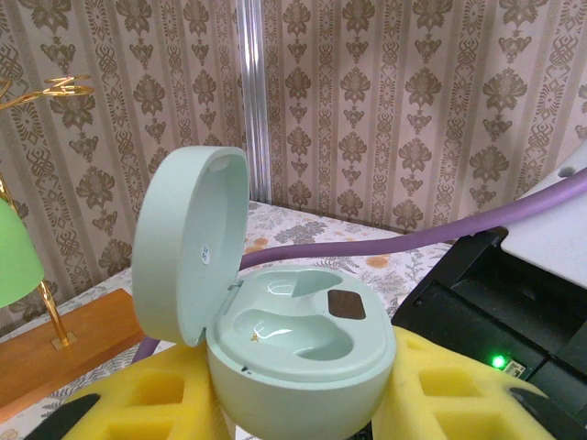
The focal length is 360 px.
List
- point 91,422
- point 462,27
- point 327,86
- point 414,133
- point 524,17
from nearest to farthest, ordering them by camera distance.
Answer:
1. point 91,422
2. point 524,17
3. point 462,27
4. point 414,133
5. point 327,86

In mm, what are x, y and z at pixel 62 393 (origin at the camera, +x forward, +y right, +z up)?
(417, -276, -204)

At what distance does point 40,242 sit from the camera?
1.788ft

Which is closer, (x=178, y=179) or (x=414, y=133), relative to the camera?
(x=178, y=179)

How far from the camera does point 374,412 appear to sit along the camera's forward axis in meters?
0.070

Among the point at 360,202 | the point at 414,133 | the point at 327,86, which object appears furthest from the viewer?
the point at 360,202

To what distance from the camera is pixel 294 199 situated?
37.62 inches

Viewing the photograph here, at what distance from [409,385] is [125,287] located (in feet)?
2.093

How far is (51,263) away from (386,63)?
70.1 centimetres

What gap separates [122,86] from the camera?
60.8cm

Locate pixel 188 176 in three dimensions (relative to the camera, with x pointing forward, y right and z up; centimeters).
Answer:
(6.1, -1.8, 0.8)

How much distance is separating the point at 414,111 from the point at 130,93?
0.535m

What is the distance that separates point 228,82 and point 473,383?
856 mm

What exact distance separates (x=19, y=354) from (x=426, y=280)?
1.735 ft

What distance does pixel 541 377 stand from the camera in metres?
0.107

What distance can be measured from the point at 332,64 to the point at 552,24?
388 mm

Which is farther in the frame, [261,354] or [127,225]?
[127,225]

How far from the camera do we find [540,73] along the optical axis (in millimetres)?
590

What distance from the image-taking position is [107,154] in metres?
0.611

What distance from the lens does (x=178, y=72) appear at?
0.699m

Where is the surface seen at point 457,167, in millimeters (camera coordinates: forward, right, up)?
(710, 321, 106)

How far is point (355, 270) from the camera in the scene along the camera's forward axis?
0.643 m

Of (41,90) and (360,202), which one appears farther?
(360,202)
